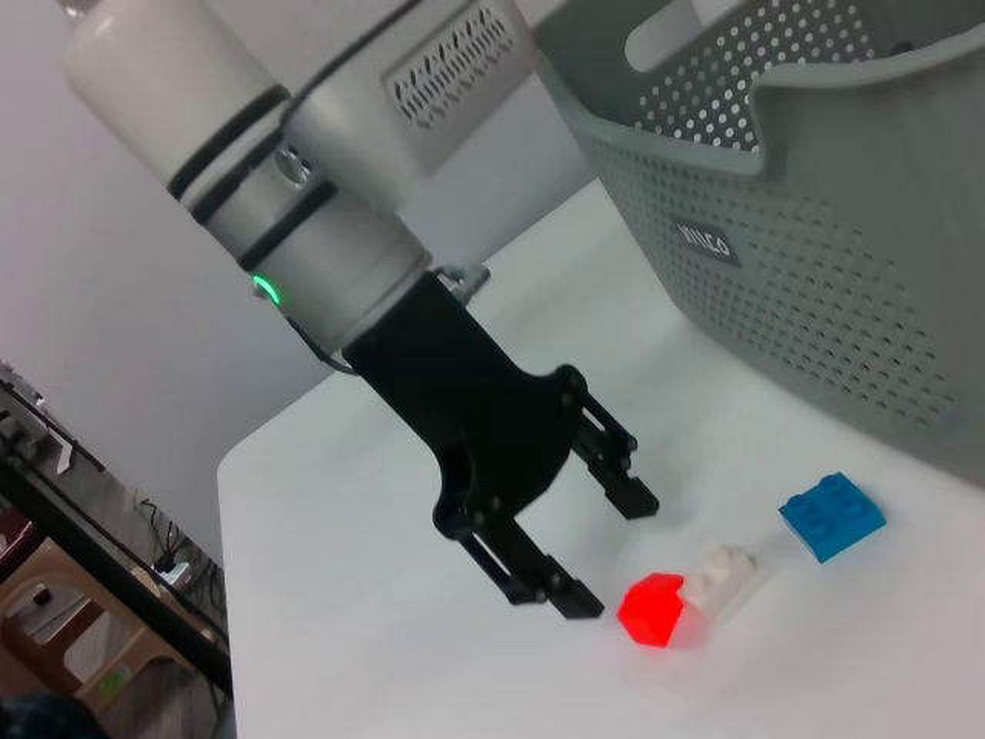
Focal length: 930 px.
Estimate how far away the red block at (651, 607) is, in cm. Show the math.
Real size ≈ 3.2 cm
Endpoints: (637, 642), (666, 574)
Size in the image = sqrt((666 - 637)^2 + (642 - 574)^2) = 74 px
Depth = focal length * real size / size in the image = 930 * 3.2 / 74 = 40.2 cm
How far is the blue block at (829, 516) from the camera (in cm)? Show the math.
Real size ≈ 3.0 cm
Endpoints: (800, 535), (864, 495)
Size in the image = sqrt((864 - 800)^2 + (535 - 495)^2) = 75 px
Depth = focal length * real size / size in the image = 930 * 3.0 / 75 = 37.2 cm
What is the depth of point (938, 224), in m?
0.271
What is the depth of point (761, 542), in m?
0.408
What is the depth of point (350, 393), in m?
0.770
